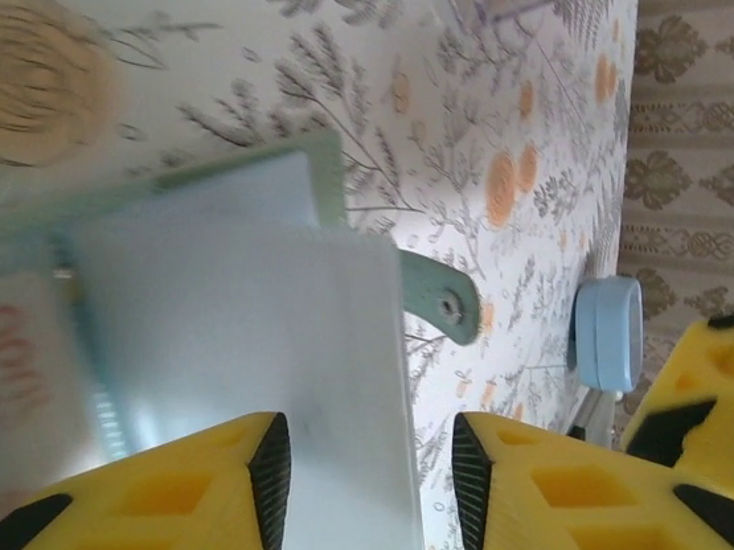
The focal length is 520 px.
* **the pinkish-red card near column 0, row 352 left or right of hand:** left
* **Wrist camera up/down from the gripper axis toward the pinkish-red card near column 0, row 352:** up
